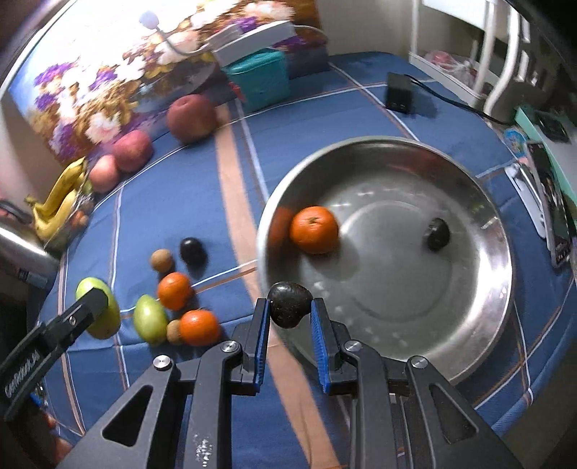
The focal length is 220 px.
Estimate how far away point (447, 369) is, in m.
0.119
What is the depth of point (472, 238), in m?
0.162
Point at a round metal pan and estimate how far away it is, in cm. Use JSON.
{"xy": [405, 298], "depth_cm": 16.4}
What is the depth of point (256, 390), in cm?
6.5
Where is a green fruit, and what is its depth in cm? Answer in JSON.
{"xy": [149, 318], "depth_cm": 17.0}
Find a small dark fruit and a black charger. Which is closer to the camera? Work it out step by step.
Small dark fruit: at (289, 298), depth ~ 12.2 cm
Black charger: at (399, 85), depth ~ 21.1 cm
Depths: 12.2 < 21.1
Closer to the camera: small dark fruit
